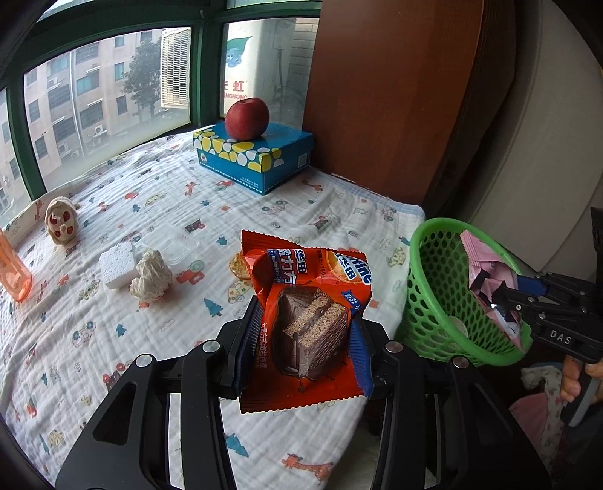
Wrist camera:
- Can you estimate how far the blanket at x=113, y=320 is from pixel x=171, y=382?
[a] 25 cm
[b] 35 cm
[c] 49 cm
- [a]
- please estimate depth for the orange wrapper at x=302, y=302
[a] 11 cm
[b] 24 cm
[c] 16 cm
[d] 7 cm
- [a]
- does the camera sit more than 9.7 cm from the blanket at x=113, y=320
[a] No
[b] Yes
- [b]
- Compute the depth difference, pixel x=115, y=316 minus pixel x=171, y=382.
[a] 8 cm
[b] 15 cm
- [b]
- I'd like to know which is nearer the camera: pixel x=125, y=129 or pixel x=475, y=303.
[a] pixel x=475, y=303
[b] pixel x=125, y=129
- [a]
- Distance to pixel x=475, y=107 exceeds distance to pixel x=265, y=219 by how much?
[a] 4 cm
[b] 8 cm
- [b]
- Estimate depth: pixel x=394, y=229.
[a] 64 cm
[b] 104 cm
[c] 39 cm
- [c]
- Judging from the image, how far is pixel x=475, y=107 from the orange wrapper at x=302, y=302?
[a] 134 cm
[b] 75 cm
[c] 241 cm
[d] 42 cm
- [b]
